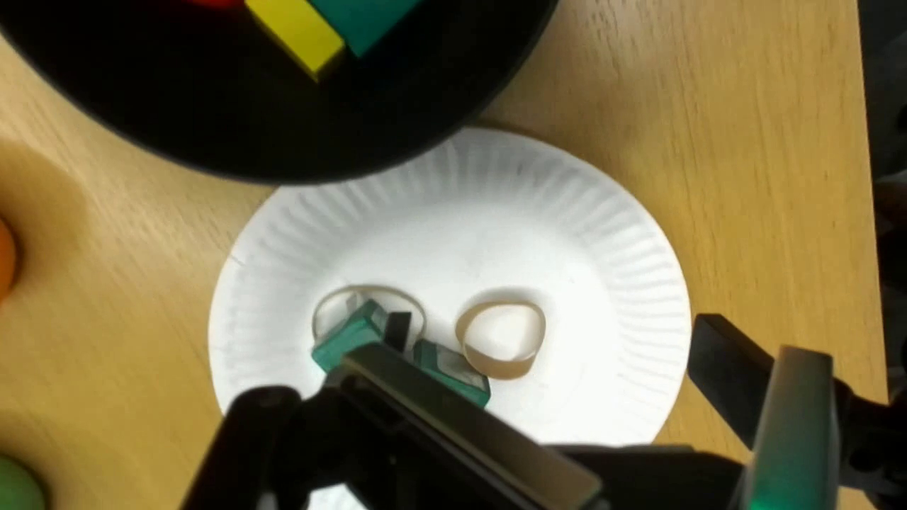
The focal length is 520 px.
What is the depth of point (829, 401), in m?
0.101
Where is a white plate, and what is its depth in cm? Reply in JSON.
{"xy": [642, 256], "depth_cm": 24.6}
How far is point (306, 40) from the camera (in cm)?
19.2
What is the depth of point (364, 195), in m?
0.227
